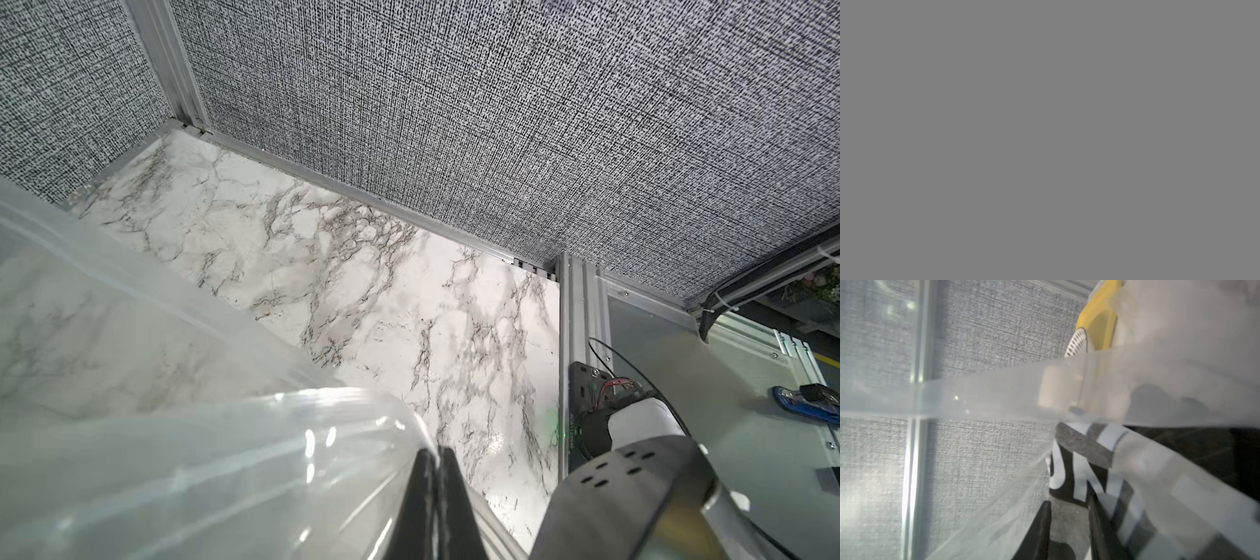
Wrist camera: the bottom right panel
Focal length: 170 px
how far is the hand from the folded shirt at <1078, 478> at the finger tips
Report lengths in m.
0.019 metres
